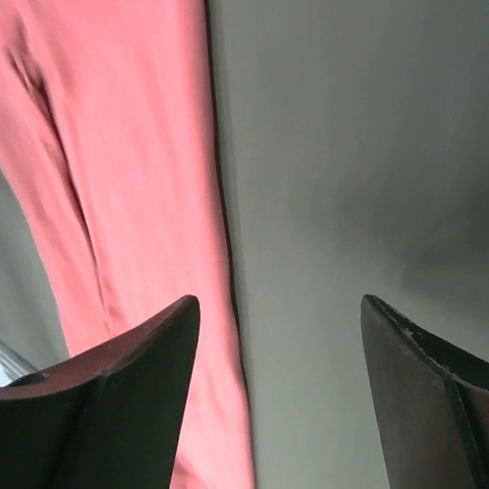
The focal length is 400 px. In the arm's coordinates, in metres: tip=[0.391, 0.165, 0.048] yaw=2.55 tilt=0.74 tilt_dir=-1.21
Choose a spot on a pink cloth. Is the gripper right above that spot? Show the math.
Pink cloth: pixel (87, 92)
Where the gripper would land: (323, 269)
Error right in the image ≈ -0.154 m
Error up in the image ≈ 0.060 m
Image right, in the arm's axes = (cos(yaw), sin(yaw)) = (cos(2.55), sin(2.55)) = (-0.830, 0.558)
Image up, in the arm's axes = (-sin(yaw), cos(yaw)) = (-0.558, -0.830)
Move = error right × image right + error up × image up = -0.154 × (-0.830, 0.558) + 0.060 × (-0.558, -0.830) = (0.094, -0.136) m
Target = tip + move = (0.391, 0.165) + (0.094, -0.136) = (0.485, 0.029) m
Distance to move = √(0.094² + (-0.136)²) = 0.165 m
Lined up (within 0.02 m)? 0.165 ≥ 0.02, so no
